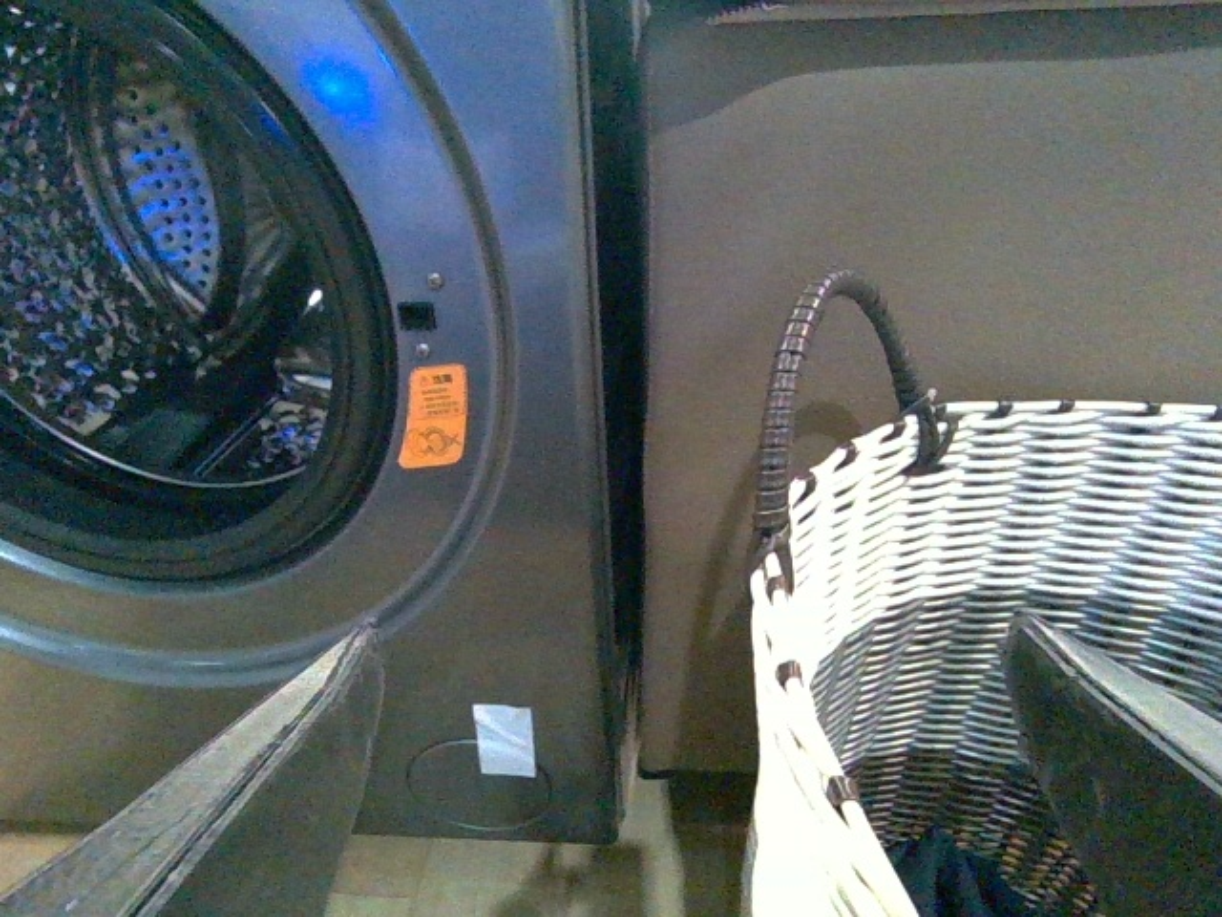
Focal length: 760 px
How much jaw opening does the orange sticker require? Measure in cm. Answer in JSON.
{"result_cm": 3.3}
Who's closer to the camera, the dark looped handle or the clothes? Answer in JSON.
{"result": "dark looped handle"}
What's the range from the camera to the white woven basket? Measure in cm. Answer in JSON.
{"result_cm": 40.3}
